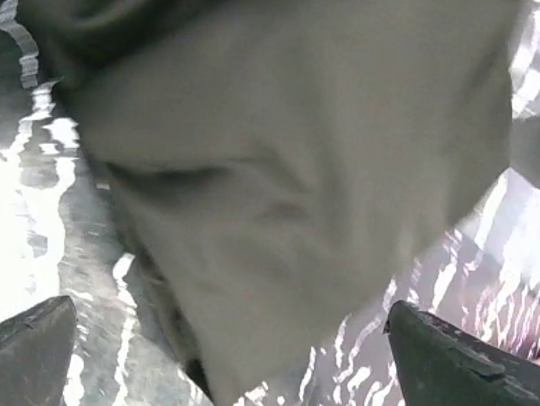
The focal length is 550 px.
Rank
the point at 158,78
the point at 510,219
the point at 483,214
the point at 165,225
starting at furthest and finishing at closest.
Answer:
the point at 510,219, the point at 483,214, the point at 165,225, the point at 158,78

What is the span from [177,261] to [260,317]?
57mm

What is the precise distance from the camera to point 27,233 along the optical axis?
0.687 feet

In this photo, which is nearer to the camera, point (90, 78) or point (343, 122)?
point (90, 78)

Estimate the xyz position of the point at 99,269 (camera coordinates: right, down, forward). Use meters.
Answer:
(-0.075, 0.030, 0.236)

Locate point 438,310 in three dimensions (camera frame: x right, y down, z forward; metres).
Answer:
(0.138, 0.089, 0.450)

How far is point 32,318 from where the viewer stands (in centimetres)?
11.6

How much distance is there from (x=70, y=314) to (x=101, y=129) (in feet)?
0.223

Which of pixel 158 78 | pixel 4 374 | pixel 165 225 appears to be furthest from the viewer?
pixel 165 225

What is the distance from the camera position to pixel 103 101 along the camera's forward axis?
0.587ft

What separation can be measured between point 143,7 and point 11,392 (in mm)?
143

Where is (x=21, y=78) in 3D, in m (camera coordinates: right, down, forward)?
(-0.088, -0.044, 0.191)

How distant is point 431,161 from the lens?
0.283m

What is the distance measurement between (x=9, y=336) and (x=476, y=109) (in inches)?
9.94

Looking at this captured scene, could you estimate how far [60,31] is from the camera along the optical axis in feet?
0.623

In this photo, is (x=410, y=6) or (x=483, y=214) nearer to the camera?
(x=410, y=6)

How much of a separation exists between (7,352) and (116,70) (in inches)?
4.29

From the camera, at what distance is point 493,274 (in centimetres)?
49.2

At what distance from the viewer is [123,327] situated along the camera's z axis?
0.253 m

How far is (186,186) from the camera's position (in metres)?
0.205

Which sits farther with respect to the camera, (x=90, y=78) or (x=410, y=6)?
(x=410, y=6)

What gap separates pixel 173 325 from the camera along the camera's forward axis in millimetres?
271

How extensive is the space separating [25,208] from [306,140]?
112 mm
